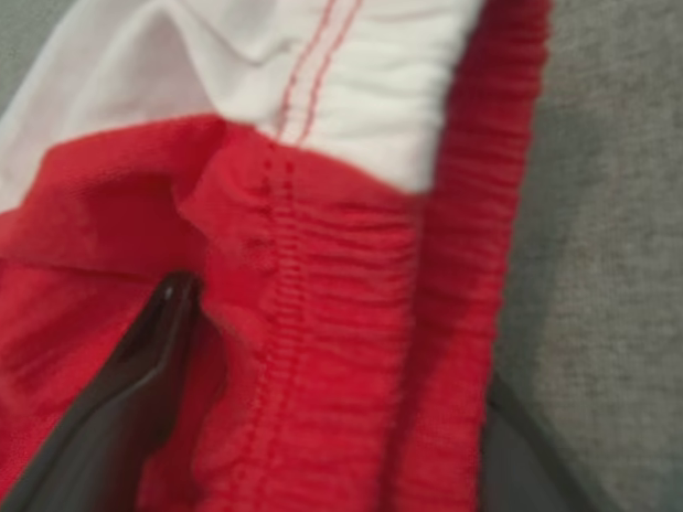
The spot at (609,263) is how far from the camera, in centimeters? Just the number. 8.3
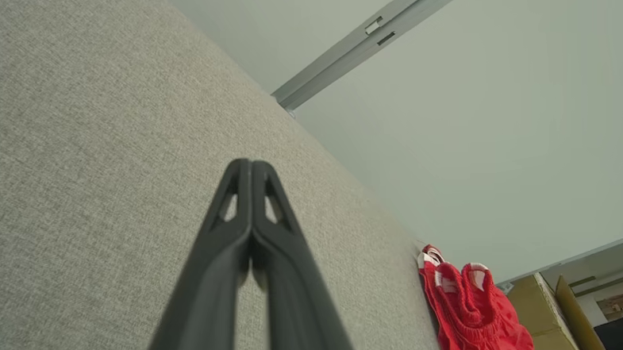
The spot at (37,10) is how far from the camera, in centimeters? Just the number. 20.5
